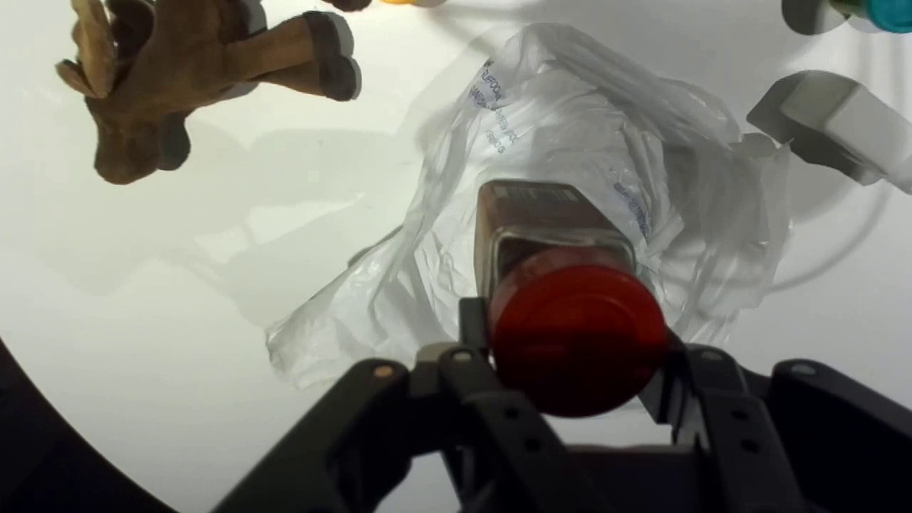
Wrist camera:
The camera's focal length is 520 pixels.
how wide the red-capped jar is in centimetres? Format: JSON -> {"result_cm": 3.7}
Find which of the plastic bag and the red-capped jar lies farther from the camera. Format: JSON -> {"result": "plastic bag"}
